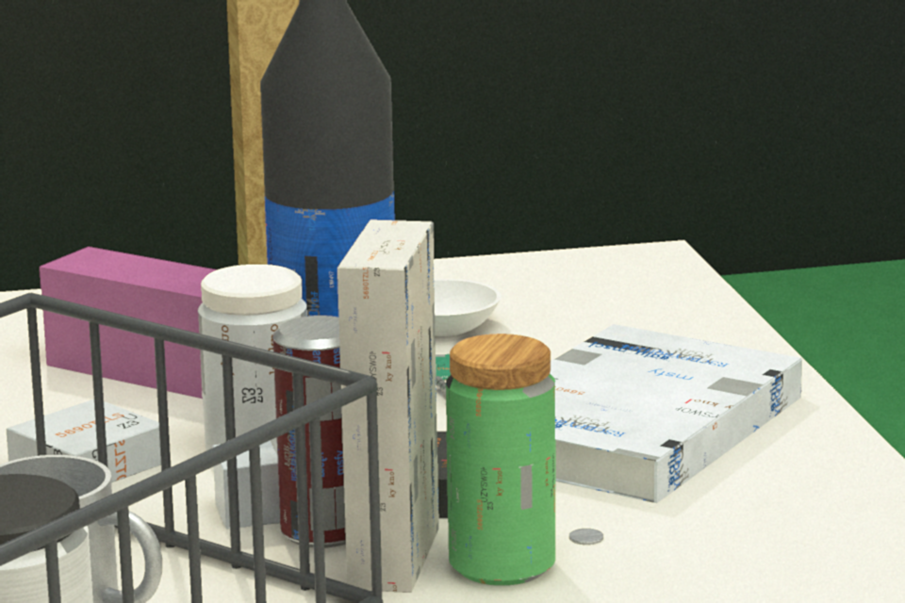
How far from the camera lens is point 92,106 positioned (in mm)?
4137

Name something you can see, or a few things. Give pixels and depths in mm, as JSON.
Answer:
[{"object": "box", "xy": [405, 398], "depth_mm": 1424}, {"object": "jar", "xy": [501, 459], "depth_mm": 1439}]

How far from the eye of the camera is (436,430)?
60.04 inches

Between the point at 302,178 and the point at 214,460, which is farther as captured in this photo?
the point at 302,178

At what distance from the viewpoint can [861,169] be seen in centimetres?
448.9

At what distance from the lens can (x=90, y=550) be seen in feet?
4.583

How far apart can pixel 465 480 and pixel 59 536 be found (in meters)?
0.313

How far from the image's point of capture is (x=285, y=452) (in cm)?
151.3

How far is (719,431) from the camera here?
1649mm

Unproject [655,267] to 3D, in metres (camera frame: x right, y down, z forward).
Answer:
(0.166, -0.028, 2.050)

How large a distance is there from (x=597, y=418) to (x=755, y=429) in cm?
12.3

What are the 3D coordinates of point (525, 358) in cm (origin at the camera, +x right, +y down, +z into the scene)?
(4.2, 3.3, 143.6)

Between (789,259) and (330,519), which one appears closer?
(330,519)

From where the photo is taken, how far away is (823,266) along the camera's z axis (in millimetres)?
4531

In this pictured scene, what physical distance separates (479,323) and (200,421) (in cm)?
25.8

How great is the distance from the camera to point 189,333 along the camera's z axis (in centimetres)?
147.2

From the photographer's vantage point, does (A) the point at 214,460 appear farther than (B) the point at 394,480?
No

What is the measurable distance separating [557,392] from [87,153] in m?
2.576
